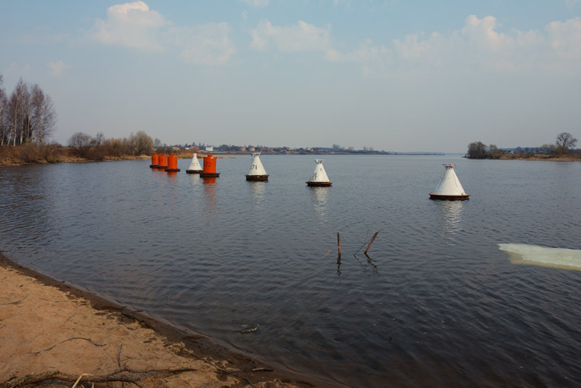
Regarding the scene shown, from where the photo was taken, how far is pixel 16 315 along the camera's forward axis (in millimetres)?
6986

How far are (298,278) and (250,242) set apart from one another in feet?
14.7

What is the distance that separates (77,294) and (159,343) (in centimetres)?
358

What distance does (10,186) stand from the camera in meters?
31.9

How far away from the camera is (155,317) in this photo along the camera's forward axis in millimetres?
8031

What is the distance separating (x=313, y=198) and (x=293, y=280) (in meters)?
18.4

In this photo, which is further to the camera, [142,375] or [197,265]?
[197,265]

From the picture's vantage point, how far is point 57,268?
1135cm

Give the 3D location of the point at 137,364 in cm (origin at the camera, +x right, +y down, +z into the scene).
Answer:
(-213, 236, 569)

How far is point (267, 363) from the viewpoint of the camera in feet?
21.0

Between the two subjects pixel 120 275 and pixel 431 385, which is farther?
pixel 120 275

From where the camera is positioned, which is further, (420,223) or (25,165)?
(25,165)

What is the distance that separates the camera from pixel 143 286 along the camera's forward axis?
390 inches

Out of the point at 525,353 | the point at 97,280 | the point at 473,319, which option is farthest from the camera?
the point at 97,280

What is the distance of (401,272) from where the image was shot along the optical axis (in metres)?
11.5

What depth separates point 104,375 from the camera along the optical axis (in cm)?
517

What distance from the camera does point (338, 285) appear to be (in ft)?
33.8

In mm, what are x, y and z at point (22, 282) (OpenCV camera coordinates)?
(-6189, 2028, 9251)

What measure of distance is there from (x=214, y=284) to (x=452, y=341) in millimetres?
5560

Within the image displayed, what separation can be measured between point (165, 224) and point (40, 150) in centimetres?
6952

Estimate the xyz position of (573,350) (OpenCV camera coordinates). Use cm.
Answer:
(491, 271, 725)

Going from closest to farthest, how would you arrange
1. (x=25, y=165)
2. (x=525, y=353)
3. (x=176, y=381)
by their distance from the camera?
1. (x=176, y=381)
2. (x=525, y=353)
3. (x=25, y=165)

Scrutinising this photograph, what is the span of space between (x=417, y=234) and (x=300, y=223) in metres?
5.21
